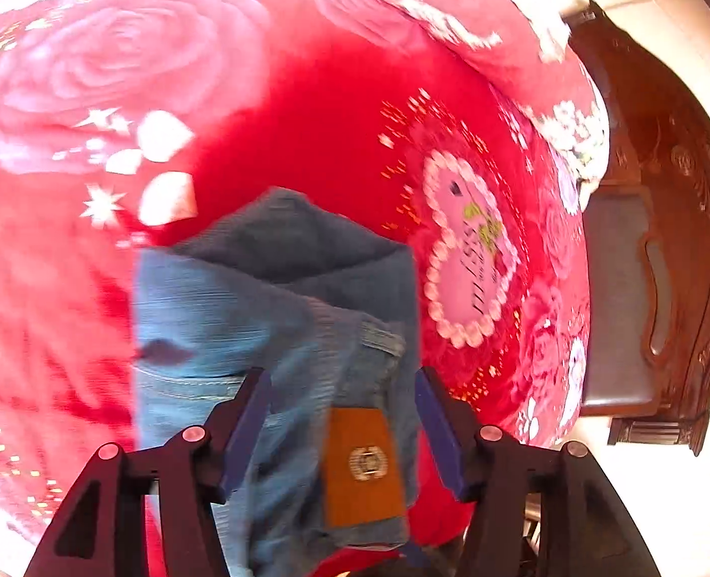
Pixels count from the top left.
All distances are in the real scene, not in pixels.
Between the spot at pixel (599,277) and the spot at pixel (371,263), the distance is 94.6 centimeters.
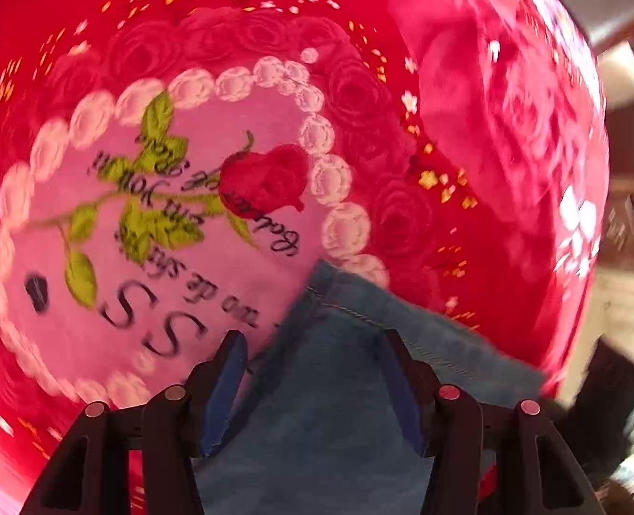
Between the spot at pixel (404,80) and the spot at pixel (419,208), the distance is 7.6 centimeters.
